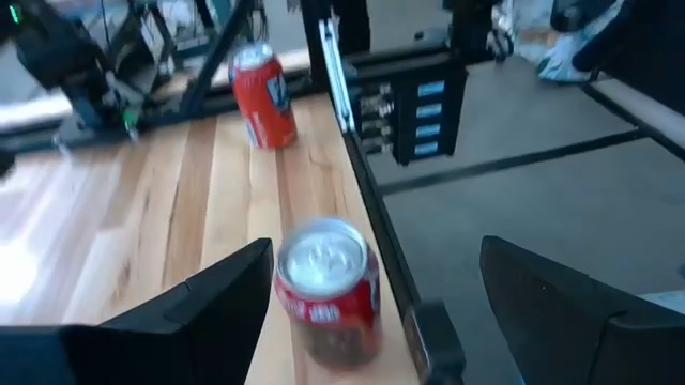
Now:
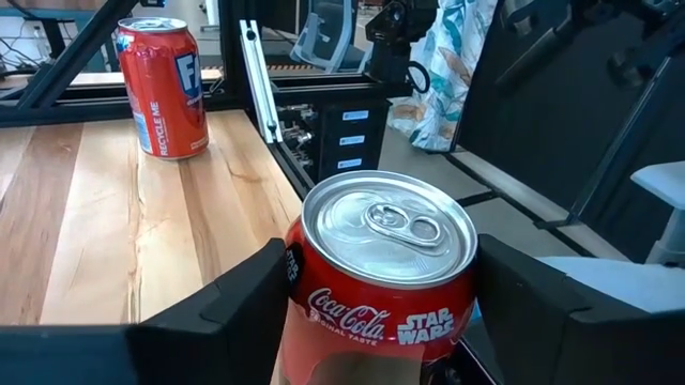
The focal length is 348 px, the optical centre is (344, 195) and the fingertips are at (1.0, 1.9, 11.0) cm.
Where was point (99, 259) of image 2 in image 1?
[227, 226]
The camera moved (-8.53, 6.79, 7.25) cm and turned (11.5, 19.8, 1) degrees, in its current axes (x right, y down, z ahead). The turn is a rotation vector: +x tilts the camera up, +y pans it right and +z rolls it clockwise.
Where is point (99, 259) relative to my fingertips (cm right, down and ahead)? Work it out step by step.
In image 1: (227, 226)
Lens distortion: small
With the camera's turn undone = (227, 226) rotated by (-11.5, -19.8, -1) degrees = (59, 318)
Disparity in y = 318 - 259 = 59 px
Pixels from centre = 318 - 195 = 123 px
Depth = (focal length * move down - pixels from centre * move ahead) / disparity = (348 * 6.79 - 123 * 7.25) / 59 = (2362.92 - 891.75) / 59 = 1471.17 / 59 = 24.9 cm
Right of the camera ~ -17.9 cm
Down from the camera ~ 4.7 cm
Offset = (right, down, depth) - fingertips = (-17.9, 4.7, 24.9) - (1.0, 1.9, 11.0) = (-18.9, 2.8, 13.9) cm
Between the fingers? no
